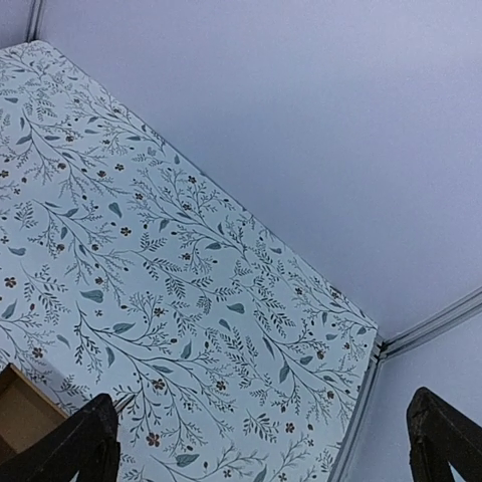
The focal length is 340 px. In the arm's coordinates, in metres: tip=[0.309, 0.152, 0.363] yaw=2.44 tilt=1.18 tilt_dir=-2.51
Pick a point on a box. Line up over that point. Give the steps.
Box: at (12, 414)
Where the gripper would land: (118, 451)
Error right in the picture ≈ -0.134 m
Error up in the picture ≈ 0.013 m
Picture right, in the arm's axes = (cos(yaw), sin(yaw)) = (cos(2.44), sin(2.44)) = (-0.764, 0.645)
Picture up, in the arm's axes = (-sin(yaw), cos(yaw)) = (-0.645, -0.764)
Move = error right × picture right + error up × picture up = -0.134 × (-0.764, 0.645) + 0.013 × (-0.645, -0.764) = (0.094, -0.096) m
New position = tip + move = (0.309, 0.152) + (0.094, -0.096) = (0.403, 0.056) m
Distance to move = √(0.094² + (-0.096)²) = 0.134 m
Lined up before moving (within 0.02 m)? 0.134 ≥ 0.02, so no
